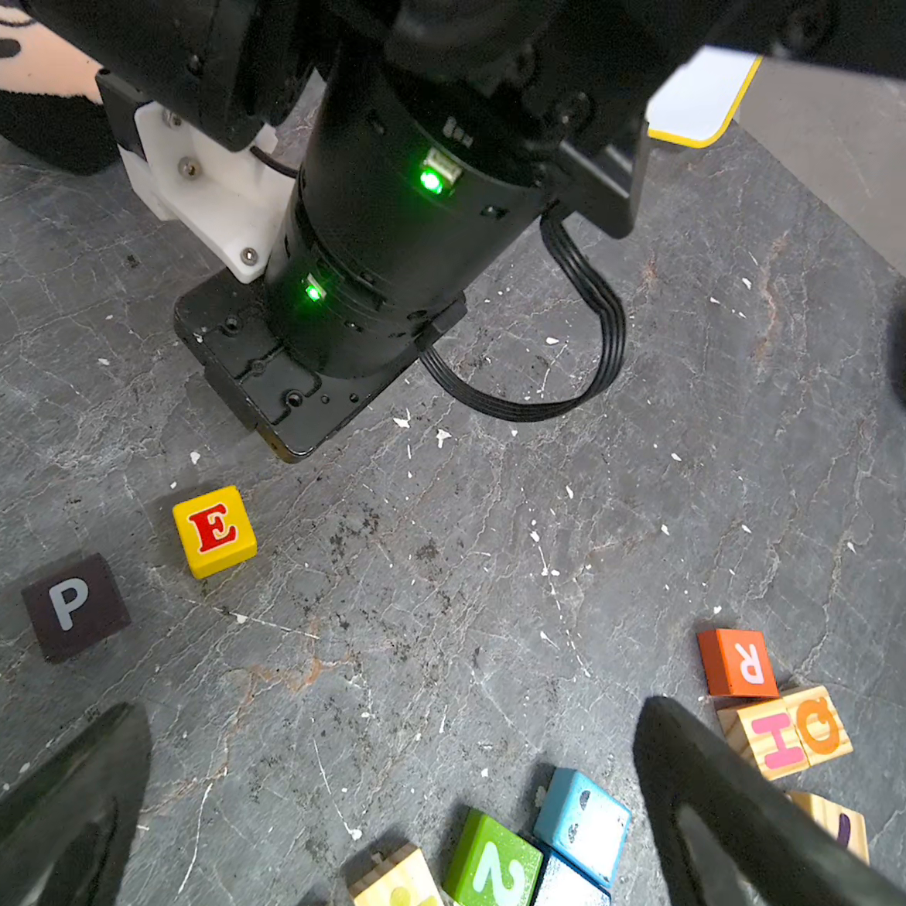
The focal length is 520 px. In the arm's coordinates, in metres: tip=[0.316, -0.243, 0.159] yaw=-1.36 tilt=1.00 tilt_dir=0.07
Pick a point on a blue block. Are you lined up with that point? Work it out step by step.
Blue block: at (583, 823)
Going straight down, the gripper lands at: (321, 747)
Gap right in the picture ≈ 0.107 m
Gap up in the picture ≈ -0.026 m
Picture right, in the arm's axes = (cos(yaw), sin(yaw)) = (cos(-1.36), sin(-1.36)) = (0.209, -0.978)
Picture up, in the arm's axes = (-sin(yaw), cos(yaw)) = (0.978, 0.209)
Move = gap right · picture right + gap up · picture up = 0.107 · (0.209, -0.978) + (-0.026) · (0.978, 0.209) = (-0.003, -0.110) m
Target = tip + move = (0.316, -0.243) + (-0.003, -0.110) = (0.313, -0.353) m
Length of the move = √((-0.003)² + (-0.110)²) = 0.110 m
Lined up (within 0.02 m)? 0.110 ≥ 0.02, so no
